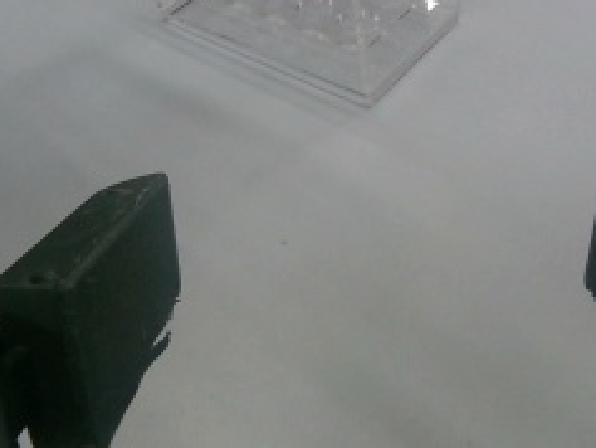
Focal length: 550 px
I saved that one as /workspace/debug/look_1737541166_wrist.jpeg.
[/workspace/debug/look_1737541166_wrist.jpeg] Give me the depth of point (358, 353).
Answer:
About 18.3 cm.
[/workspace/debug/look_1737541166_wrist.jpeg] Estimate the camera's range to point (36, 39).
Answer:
About 33.8 cm.
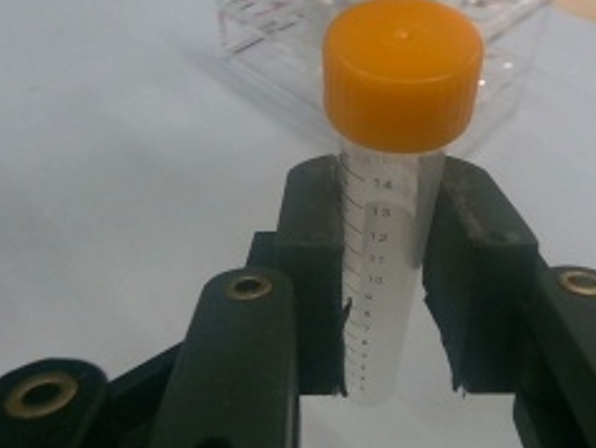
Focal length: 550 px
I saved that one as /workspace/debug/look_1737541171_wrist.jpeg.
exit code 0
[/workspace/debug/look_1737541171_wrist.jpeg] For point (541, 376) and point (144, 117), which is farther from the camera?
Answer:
Point (144, 117).
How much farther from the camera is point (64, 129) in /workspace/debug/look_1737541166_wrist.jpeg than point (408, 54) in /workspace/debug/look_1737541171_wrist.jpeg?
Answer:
22.2 cm.
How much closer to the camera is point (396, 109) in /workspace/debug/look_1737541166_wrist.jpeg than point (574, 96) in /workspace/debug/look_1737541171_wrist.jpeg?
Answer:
5.2 cm.
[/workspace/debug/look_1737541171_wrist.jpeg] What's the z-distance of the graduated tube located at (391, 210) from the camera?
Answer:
About 7.6 cm.
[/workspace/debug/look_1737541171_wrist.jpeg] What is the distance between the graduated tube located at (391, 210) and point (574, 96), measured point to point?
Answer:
About 27.9 cm.
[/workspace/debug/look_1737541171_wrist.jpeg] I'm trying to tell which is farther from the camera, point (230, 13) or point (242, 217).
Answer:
Point (230, 13).
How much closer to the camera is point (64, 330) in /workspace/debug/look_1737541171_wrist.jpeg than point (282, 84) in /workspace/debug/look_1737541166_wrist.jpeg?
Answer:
6.1 cm.
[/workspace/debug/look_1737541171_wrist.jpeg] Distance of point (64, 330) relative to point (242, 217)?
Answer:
About 8.4 cm.
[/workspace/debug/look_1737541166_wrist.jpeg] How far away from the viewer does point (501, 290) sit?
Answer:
About 18.6 cm.
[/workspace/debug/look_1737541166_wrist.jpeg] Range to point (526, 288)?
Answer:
About 18.5 cm.
